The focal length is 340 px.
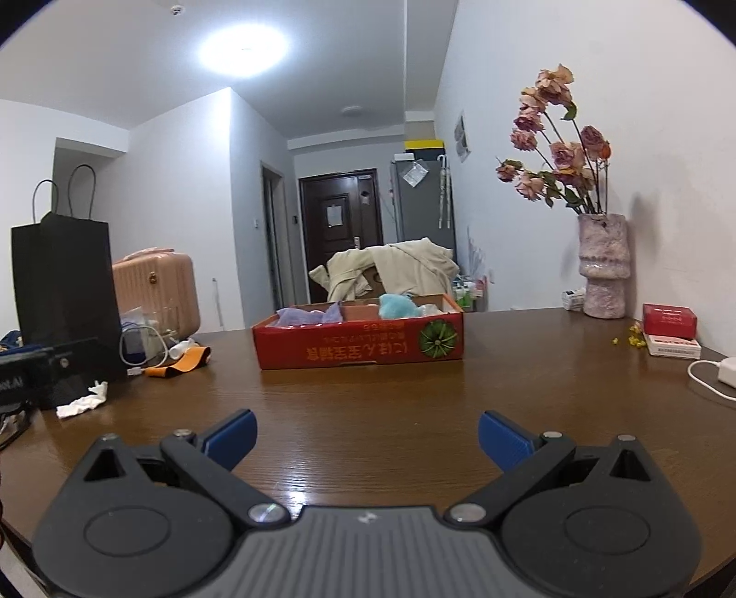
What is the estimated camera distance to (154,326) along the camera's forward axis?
669 millimetres

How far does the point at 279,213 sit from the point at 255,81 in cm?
186.9

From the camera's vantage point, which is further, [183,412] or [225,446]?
[183,412]

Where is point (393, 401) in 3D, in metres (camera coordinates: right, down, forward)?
(0.027, 0.078, 0.383)

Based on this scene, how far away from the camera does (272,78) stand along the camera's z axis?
246.4 cm

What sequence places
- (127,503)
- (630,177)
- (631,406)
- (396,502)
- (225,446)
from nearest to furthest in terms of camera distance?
(127,503)
(225,446)
(396,502)
(631,406)
(630,177)

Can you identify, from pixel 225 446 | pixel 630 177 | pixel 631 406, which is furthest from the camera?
pixel 630 177

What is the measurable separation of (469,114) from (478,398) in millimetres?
2152

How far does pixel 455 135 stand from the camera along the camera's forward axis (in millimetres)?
2272

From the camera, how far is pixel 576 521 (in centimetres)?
4.6

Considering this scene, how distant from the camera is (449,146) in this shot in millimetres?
2736

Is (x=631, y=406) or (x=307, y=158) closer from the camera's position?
(x=631, y=406)

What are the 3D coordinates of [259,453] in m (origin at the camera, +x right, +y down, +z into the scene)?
(-0.103, 0.113, 0.295)

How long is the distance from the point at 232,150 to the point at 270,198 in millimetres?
1266

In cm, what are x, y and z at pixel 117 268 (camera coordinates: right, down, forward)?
(-63.2, -16.0, 67.4)

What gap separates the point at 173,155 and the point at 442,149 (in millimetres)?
2641

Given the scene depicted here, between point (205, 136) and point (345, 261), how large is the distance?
2427 mm

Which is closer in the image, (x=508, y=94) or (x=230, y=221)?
(x=508, y=94)

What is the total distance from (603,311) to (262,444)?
731 mm

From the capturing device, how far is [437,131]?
3.210 m

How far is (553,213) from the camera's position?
1026 mm

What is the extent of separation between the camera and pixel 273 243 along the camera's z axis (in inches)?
156.60

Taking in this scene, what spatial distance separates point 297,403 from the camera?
0.403 metres
